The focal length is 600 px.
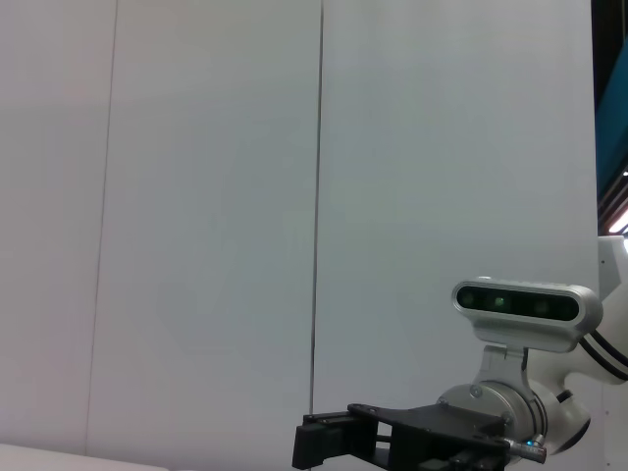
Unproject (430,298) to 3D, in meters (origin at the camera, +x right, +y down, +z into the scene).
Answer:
(0.169, 0.081, 0.820)

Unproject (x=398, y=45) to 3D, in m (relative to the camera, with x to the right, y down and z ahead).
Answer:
(0.134, -0.283, 0.877)

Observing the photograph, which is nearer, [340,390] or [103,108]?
[340,390]

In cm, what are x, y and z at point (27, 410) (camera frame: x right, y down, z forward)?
(-46.4, 28.5, 100.3)

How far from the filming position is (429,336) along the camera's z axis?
2.674ft

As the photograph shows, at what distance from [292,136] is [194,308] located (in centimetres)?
30.7

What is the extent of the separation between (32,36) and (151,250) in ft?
1.535

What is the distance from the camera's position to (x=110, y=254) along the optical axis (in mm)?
990

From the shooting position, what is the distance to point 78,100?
103.9 centimetres

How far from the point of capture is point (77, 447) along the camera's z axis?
968 mm

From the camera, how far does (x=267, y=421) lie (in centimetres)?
87.6

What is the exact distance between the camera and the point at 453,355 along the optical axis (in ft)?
2.631

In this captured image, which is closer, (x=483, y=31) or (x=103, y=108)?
(x=483, y=31)

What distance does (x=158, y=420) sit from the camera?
0.930 metres

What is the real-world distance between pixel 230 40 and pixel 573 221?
583mm

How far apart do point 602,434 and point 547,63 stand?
1.577 feet

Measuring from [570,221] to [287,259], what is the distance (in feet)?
1.282

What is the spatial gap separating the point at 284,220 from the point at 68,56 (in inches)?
19.92

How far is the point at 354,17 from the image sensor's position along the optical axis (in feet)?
2.966

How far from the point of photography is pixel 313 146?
90.0 cm

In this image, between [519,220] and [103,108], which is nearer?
[519,220]
